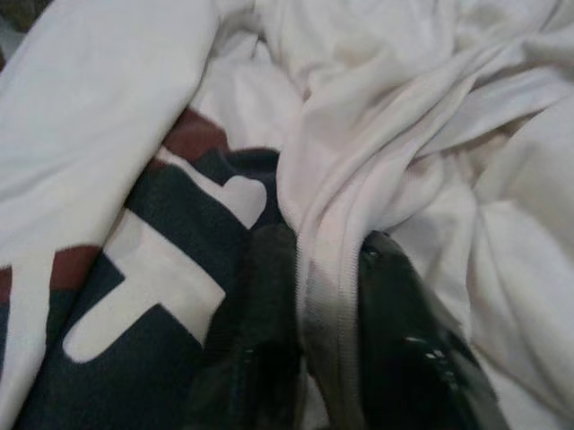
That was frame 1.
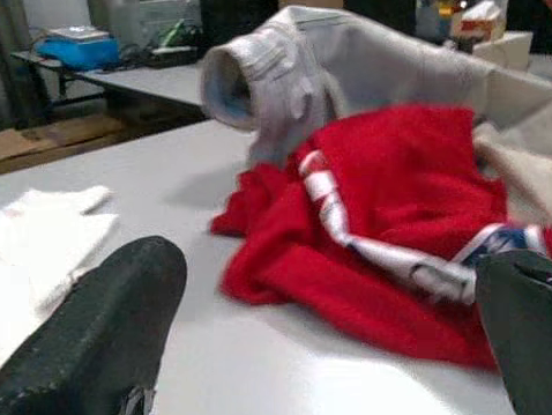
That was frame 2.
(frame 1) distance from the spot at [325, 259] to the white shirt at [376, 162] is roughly 3.8 cm
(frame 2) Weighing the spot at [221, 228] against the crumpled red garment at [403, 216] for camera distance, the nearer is the crumpled red garment at [403, 216].
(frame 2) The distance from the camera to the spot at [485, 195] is 36.0 cm.
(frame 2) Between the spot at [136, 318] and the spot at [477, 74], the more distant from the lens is the spot at [477, 74].
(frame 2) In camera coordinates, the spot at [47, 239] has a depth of 44.2 cm.
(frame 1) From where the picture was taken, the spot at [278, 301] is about 6.4 cm away.
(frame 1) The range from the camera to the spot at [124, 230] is 9.7 cm.
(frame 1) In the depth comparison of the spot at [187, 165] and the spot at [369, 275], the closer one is the spot at [369, 275].
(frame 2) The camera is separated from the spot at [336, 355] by 29.5 cm.
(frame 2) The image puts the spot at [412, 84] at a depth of 45.3 cm.
